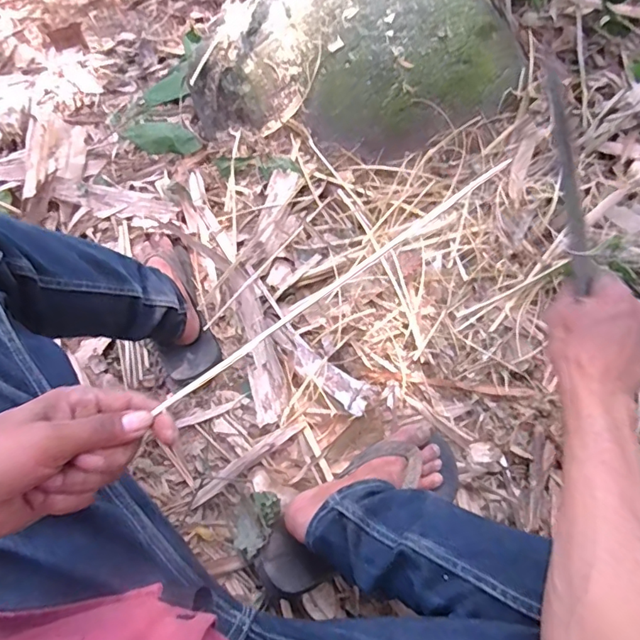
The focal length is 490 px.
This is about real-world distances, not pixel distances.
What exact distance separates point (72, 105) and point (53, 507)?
1182 mm

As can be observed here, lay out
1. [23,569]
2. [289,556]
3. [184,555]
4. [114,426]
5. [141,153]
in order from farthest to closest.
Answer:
[141,153], [289,556], [184,555], [23,569], [114,426]

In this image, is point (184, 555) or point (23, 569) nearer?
point (23, 569)

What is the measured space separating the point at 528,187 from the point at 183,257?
552mm

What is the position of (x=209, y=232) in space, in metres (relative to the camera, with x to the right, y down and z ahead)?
(-0.181, -0.142, 0.797)

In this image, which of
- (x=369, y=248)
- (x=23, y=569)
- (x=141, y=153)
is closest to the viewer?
(x=23, y=569)

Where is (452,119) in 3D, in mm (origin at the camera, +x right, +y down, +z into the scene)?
(204, -308, 749)

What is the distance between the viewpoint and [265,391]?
668 mm

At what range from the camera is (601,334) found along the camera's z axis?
0.371 metres

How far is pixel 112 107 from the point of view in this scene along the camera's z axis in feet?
3.803

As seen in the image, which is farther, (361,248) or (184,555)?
(361,248)

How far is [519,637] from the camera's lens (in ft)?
1.074

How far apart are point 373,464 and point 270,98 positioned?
597 millimetres

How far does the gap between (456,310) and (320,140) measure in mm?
350

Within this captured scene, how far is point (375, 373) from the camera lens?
65.0 centimetres

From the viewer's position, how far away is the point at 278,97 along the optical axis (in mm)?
794

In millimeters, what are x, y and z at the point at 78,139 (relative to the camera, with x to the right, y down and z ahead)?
(-477, -357, 964)

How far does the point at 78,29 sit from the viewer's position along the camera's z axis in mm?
1363

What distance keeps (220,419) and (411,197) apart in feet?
1.431

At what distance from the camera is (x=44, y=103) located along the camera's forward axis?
1189 millimetres

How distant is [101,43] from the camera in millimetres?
1341

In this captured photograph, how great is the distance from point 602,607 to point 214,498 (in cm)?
46.6

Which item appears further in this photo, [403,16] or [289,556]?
[403,16]
